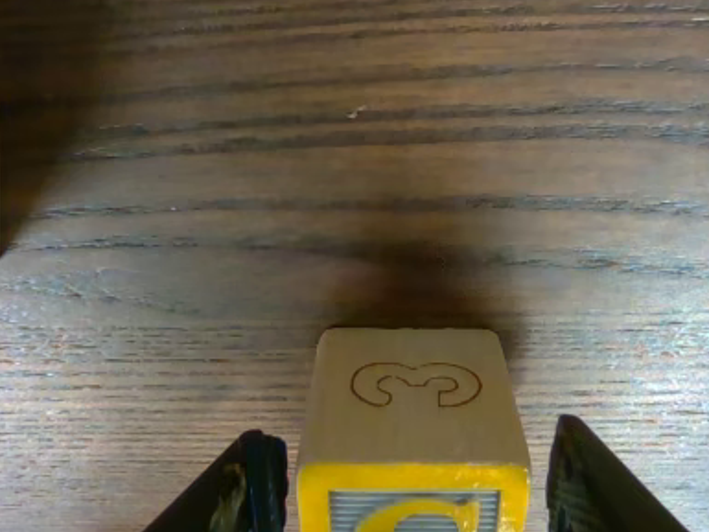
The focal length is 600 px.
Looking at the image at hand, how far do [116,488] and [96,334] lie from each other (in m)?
0.037

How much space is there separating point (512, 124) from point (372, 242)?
27mm

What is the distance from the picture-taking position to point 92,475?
0.122 meters

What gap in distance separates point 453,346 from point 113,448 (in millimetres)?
70

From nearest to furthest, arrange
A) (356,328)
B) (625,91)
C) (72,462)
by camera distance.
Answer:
(625,91), (356,328), (72,462)

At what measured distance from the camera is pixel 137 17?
0.264 ft

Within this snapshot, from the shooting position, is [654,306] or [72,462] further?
[72,462]

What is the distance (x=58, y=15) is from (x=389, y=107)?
1.81 inches

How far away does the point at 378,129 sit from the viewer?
3.34 inches

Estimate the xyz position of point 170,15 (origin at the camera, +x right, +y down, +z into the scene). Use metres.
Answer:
(-0.024, -0.033, 0.080)

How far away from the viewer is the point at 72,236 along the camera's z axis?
0.097m

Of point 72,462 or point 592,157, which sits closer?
point 592,157

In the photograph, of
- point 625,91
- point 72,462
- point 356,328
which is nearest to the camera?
point 625,91

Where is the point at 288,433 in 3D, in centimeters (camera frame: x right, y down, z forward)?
(-1.2, 3.1, 11.3)

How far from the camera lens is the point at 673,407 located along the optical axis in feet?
0.343

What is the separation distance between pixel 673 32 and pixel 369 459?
6.9 centimetres

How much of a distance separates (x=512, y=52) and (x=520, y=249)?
0.098 feet

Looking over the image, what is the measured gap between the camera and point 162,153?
3.51 inches

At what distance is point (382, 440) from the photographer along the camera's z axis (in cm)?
7.8

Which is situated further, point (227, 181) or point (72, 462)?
point (72, 462)

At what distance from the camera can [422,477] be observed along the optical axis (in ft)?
0.245

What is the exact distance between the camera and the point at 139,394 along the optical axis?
111mm

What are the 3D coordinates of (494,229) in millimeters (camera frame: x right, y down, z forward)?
(22, -6, 91)
